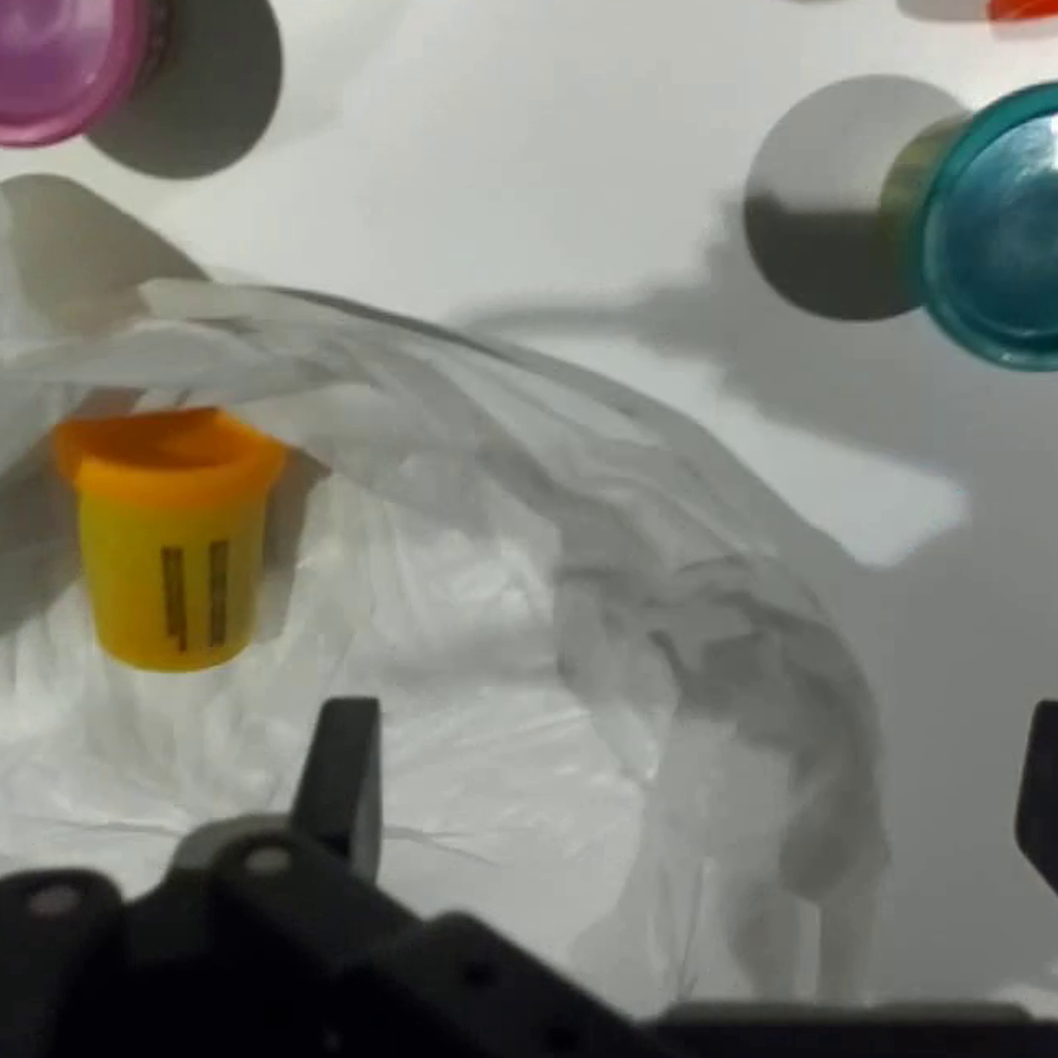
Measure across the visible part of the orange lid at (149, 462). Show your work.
True size ~ 4.7 cm
Opposite edges: (59, 470), (285, 452)
Apparent size = sqrt((285 - 59)**2 + (470 - 452)**2) = 227 px
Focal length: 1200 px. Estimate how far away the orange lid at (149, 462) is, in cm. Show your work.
Distance = focal length * true size / apparent size = 1200 * 4.7 / 227 = 24.8 cm
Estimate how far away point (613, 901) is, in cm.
33.7
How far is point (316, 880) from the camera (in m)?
0.111
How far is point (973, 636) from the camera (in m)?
0.304
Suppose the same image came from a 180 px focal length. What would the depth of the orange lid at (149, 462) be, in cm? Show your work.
Distance = focal length * true size / apparent size = 180 * 4.7 / 227 = 3.7 cm
